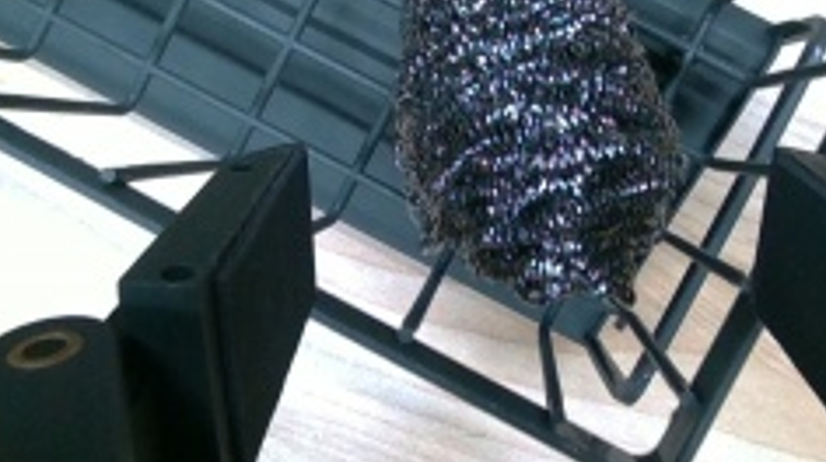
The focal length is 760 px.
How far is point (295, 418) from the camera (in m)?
0.22
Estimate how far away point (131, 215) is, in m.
0.10
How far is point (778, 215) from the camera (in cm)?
9.6
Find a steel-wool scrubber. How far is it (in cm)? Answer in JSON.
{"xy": [537, 124], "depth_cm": 12.3}
